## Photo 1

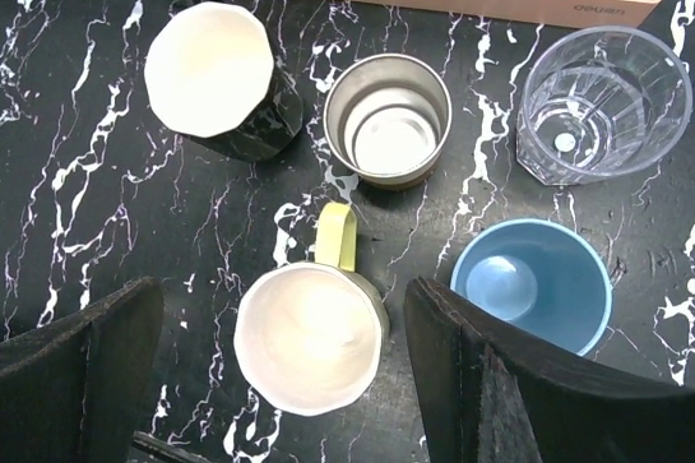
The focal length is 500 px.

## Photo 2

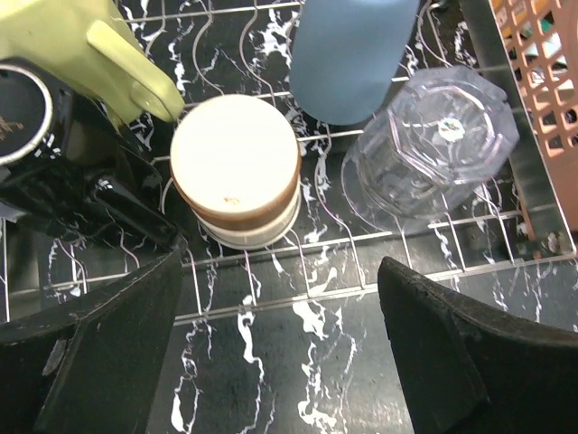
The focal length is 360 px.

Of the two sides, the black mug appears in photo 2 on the left.
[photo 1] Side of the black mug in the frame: left.
